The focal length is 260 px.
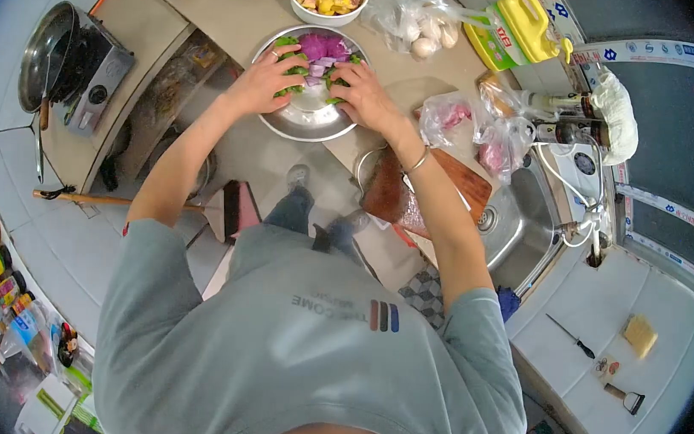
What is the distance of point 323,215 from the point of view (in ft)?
4.419

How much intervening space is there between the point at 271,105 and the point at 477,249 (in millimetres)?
394

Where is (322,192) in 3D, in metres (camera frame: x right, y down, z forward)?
(-0.125, -0.122, 1.321)

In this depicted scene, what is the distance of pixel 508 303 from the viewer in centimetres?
73.5

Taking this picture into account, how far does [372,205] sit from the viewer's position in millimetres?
534

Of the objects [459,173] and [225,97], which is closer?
[225,97]

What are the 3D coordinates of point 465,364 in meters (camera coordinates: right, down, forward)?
(0.118, 0.144, 0.208)

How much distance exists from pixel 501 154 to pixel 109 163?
1.309 m

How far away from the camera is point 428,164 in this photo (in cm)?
37.4

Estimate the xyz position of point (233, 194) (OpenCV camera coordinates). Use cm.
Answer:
(-57.5, -11.4, 123.6)

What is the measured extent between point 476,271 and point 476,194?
0.892ft

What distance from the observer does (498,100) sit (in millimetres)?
487

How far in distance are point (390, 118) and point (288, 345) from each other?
352 mm

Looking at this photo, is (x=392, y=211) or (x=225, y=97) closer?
(x=225, y=97)

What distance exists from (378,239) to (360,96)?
1132 mm

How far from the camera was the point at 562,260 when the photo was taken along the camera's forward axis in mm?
714

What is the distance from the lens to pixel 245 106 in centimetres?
36.6

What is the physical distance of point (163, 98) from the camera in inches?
30.50

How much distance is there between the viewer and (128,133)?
0.740m

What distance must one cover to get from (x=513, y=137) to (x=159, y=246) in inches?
28.58
